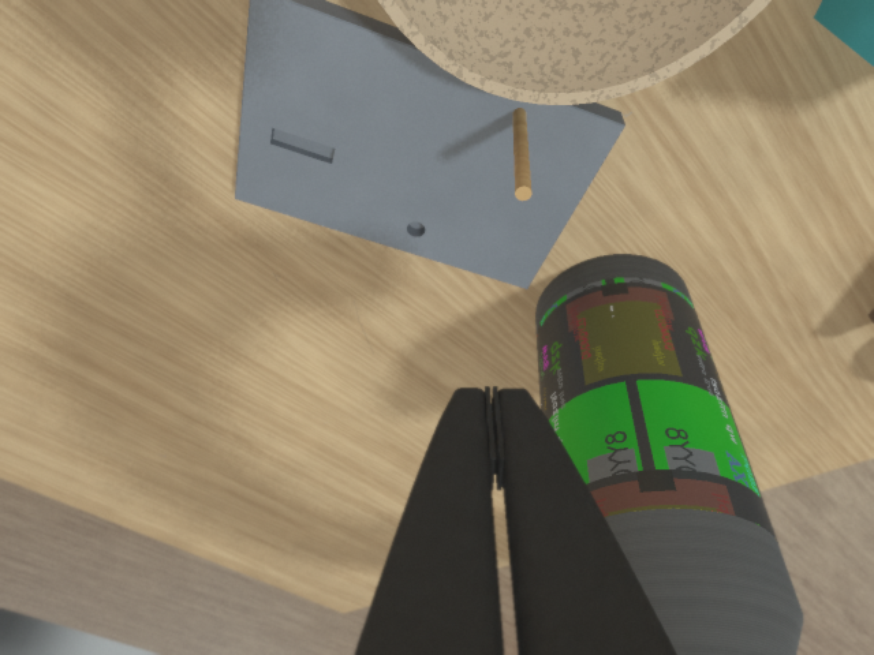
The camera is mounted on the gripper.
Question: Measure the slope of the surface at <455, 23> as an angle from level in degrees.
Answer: 58

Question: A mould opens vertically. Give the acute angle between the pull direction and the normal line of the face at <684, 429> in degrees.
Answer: 90

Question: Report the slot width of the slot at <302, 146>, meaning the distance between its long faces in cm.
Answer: 0.6

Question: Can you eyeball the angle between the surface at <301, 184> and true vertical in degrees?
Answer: 90

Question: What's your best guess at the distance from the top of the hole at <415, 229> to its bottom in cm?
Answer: 0.5

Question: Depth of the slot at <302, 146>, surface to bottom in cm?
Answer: 0.4

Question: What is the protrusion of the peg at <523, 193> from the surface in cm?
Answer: 4.7

